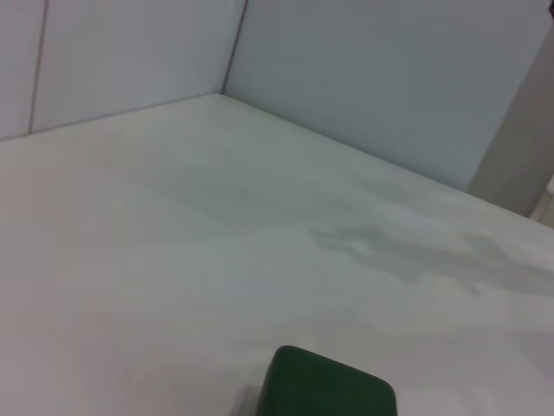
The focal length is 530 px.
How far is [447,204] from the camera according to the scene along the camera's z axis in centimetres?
68.0

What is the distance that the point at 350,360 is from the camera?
33.4 centimetres

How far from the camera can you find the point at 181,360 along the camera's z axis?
11.39 inches

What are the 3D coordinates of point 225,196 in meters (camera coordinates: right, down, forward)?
(-0.043, -0.013, 0.494)

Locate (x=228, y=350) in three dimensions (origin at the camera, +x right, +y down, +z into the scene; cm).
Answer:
(-2.5, 8.1, 30.7)

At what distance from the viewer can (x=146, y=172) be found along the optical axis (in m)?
0.487

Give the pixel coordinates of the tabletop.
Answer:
(217,235)

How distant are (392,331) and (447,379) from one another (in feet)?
0.157

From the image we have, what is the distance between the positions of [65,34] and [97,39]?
4.3 centimetres

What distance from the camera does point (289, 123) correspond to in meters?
0.790

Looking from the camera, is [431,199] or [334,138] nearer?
[431,199]

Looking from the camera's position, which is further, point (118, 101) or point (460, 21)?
point (460, 21)

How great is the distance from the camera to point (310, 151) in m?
0.701

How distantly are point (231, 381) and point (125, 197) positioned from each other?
203 mm

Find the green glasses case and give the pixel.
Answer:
(329, 385)

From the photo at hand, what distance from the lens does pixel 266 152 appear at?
0.638m

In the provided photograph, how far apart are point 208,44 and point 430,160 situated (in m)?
0.345

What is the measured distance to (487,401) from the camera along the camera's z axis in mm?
341

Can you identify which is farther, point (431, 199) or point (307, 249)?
point (431, 199)
